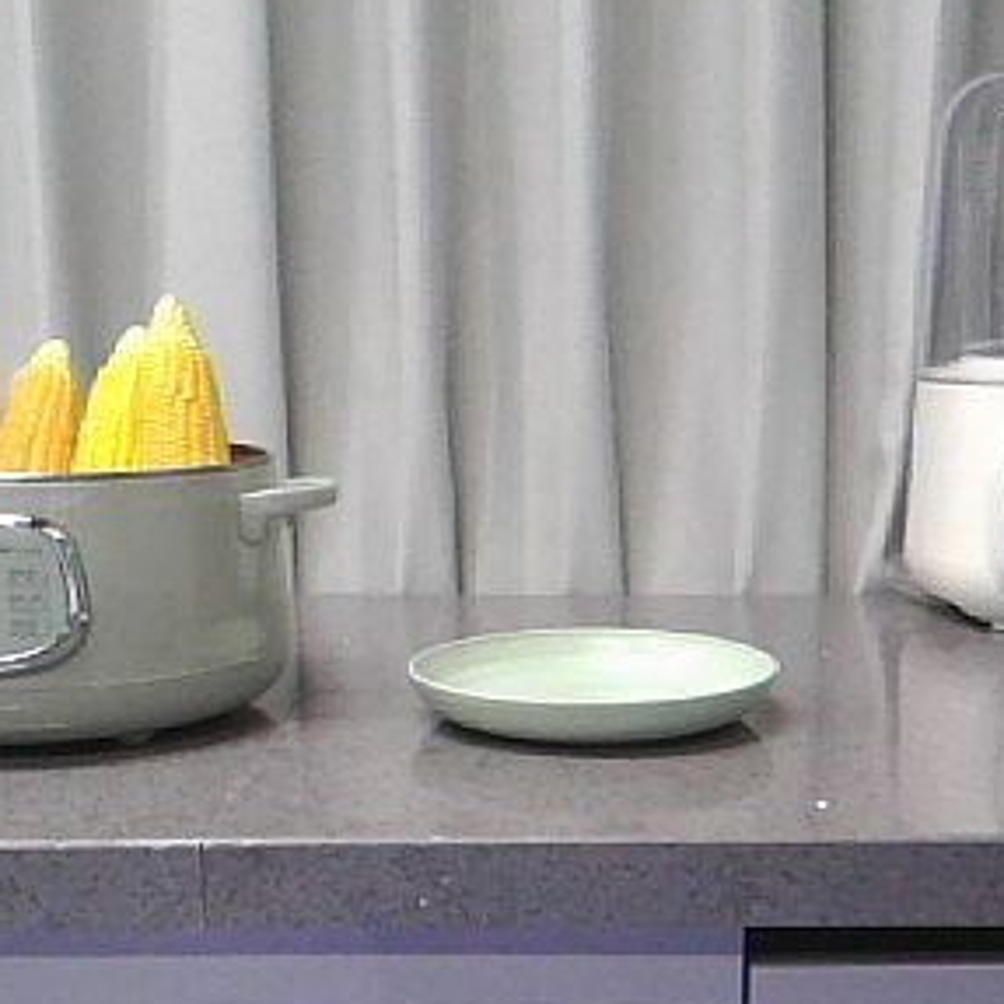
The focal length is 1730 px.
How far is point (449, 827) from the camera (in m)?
0.73
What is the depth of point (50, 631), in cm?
78.8
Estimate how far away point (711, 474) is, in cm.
131.1
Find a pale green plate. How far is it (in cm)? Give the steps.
Position in the image: (547, 704)
Edge pixels: (414, 685), (771, 685)
Size in the image = 771 - 414 = 357 px
Physical size ~ 17.8 cm
Distance = focal length * physical size / size in the image = 1730 * 17.8 / 357 = 86.3 cm
